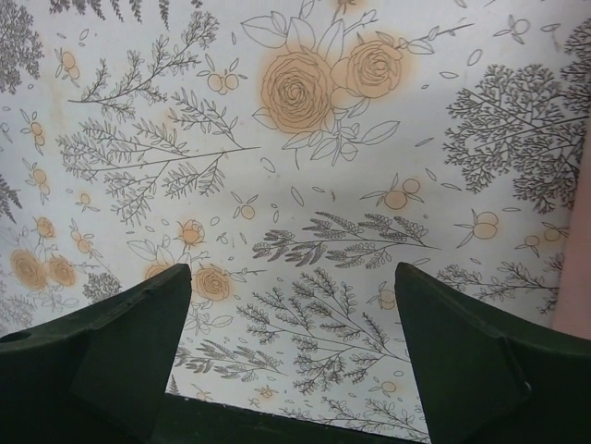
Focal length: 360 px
[request] Checking: how far is the surface at [468, 40] from the surface at [563, 262]?
[a] 12 cm
[b] 19 cm
[c] 30 cm
[reply] a
[request] Find the depth of the surface at [168, 71].
[a] 30 cm
[b] 21 cm
[reply] b
[request] Which of the surface at [452, 223] or the surface at [114, 73] is the shorter distance from the camera?
[a] the surface at [452, 223]
[b] the surface at [114, 73]
[reply] a
[request] The surface at [354, 234] — depth?
[a] 47 cm
[b] 31 cm
[c] 71 cm
[d] 21 cm
[reply] d
[request] What distance is there between the surface at [452, 223] and the surface at [114, 73]?
[a] 7 cm
[b] 12 cm
[c] 22 cm
[reply] c
[request] How much distance lies between the surface at [354, 234] and the surface at [168, 71], point to point?
[a] 14 cm
[b] 29 cm
[c] 20 cm
[reply] a
